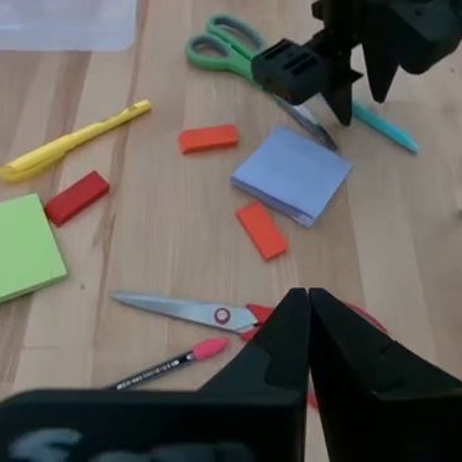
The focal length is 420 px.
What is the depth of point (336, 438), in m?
0.08
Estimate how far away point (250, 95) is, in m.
0.39
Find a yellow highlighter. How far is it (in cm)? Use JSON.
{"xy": [73, 139], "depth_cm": 34.0}
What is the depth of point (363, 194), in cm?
34.7
